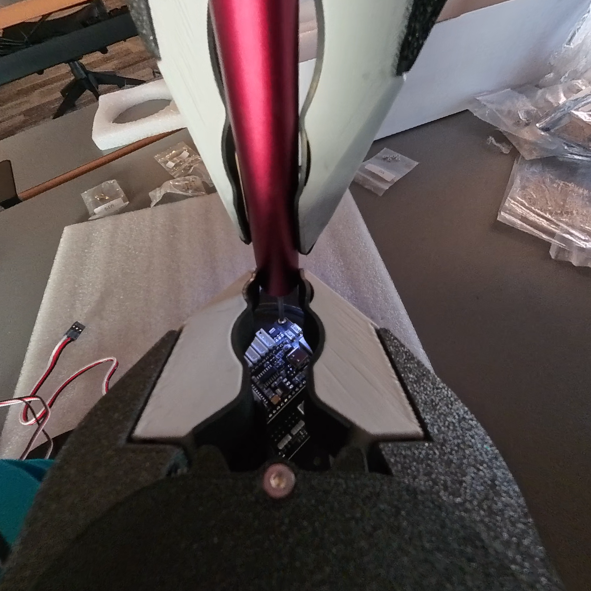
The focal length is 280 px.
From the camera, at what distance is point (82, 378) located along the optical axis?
0.19 m

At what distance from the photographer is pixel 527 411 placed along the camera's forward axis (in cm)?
16.4

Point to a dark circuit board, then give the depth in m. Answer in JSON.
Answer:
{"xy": [281, 364], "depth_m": 0.146}

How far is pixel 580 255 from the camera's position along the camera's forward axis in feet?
0.70

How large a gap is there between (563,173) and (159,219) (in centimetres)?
36.7

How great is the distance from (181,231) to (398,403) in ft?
0.80

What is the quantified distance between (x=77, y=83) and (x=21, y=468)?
2582 millimetres

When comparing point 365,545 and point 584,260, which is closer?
point 365,545

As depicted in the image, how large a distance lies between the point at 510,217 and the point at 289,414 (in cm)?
23.5

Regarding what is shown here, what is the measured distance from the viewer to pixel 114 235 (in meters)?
0.26

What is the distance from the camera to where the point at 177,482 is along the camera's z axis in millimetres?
49

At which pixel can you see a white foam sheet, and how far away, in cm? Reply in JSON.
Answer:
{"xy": [130, 274], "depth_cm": 23.4}

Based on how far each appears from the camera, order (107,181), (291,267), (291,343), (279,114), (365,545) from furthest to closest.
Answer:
(107,181)
(291,343)
(291,267)
(279,114)
(365,545)

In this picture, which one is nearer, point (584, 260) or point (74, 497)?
point (74, 497)

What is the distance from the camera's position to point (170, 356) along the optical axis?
8.2 centimetres

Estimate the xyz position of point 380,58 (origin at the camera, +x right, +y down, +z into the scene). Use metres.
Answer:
(0.020, -0.056, 0.069)

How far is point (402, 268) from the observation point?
221 millimetres

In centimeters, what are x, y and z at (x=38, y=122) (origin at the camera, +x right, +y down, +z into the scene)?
(-182.9, -122.5, 191.4)

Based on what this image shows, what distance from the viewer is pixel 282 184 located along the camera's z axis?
90 millimetres

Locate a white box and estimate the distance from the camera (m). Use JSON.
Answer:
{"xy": [489, 58], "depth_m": 0.279}
